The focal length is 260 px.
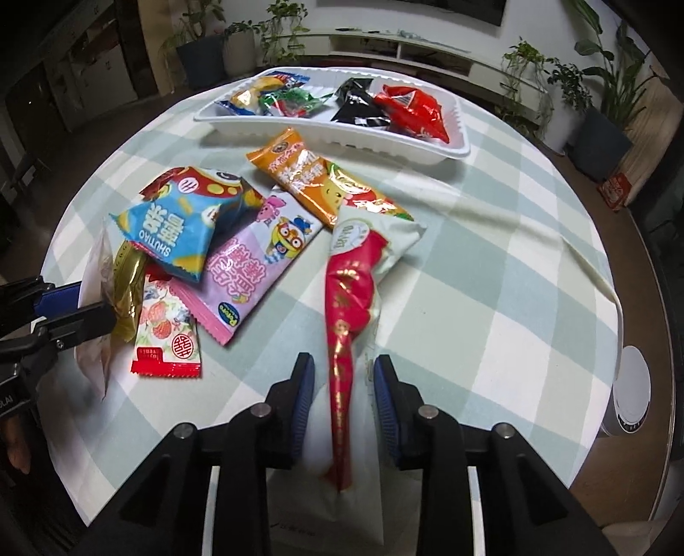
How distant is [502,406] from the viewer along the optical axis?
11.6 centimetres

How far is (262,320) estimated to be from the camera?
134 mm

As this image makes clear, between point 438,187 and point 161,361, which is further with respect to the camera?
point 438,187

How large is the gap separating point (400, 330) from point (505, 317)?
2.81 inches

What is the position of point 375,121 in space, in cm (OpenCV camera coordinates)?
(3.0, -15.9, 19.7)

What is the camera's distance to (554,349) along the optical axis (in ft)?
0.43

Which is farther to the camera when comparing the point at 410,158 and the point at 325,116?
the point at 325,116

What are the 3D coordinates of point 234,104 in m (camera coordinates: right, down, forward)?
(-0.118, -0.210, 0.211)

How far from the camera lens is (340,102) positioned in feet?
0.87

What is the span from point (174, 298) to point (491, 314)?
0.18m

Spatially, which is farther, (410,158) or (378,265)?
(410,158)

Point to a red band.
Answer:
(359, 274)

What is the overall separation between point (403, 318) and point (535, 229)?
0.481 feet

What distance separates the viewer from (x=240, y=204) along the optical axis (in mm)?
139

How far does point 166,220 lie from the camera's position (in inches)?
4.41

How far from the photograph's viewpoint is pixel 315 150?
8.08 inches

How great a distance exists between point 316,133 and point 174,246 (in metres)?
0.16

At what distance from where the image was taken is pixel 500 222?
0.17 metres
